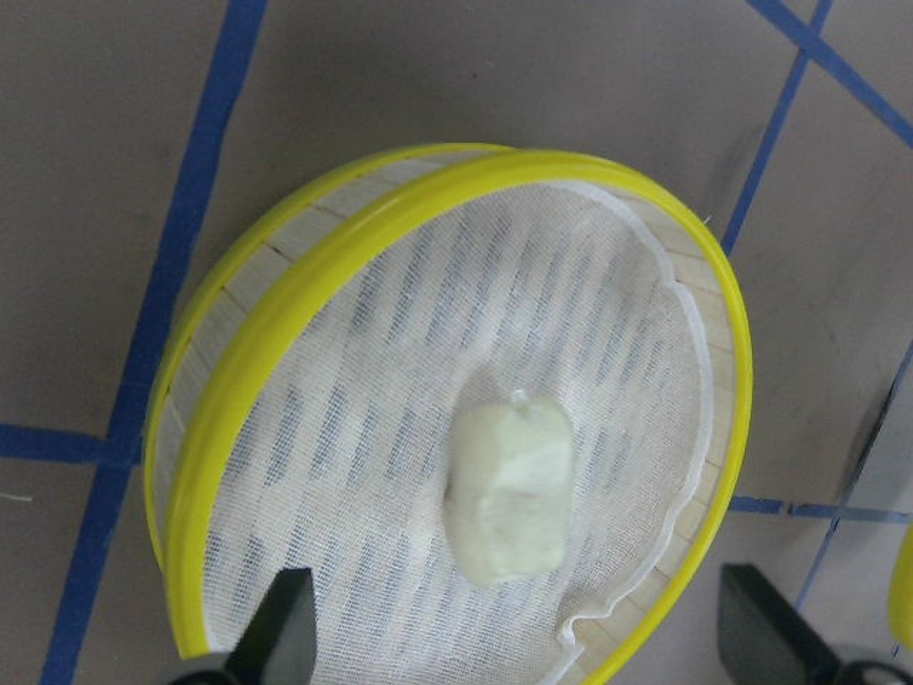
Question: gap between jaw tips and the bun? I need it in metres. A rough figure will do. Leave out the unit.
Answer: 0.10

